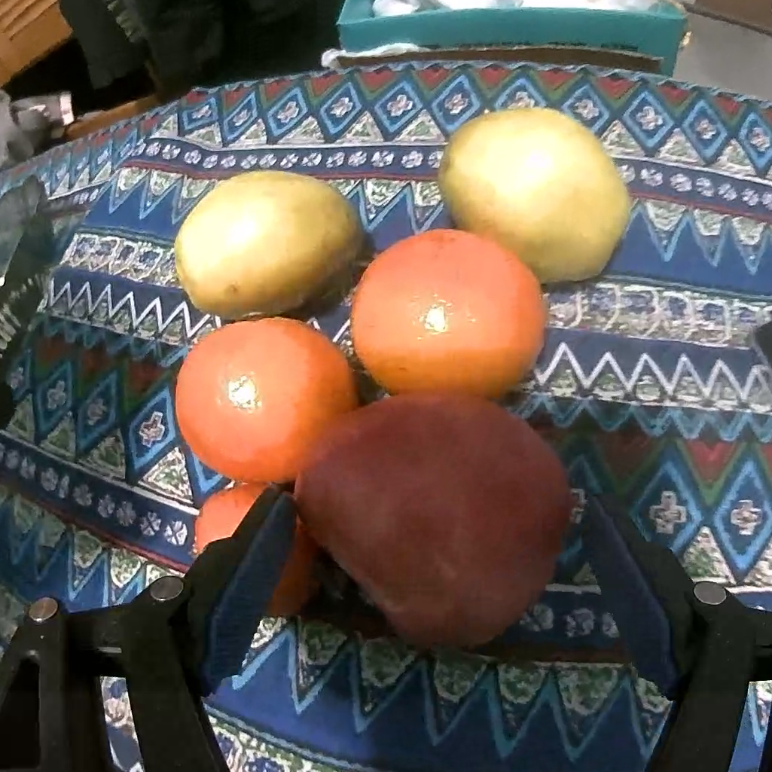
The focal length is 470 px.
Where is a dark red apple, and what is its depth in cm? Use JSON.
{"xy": [437, 501], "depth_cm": 9.4}
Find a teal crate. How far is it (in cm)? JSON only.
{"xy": [654, 32], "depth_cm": 32.4}
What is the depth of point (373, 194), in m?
0.225
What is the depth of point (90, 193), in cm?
28.3
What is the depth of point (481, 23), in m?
0.343
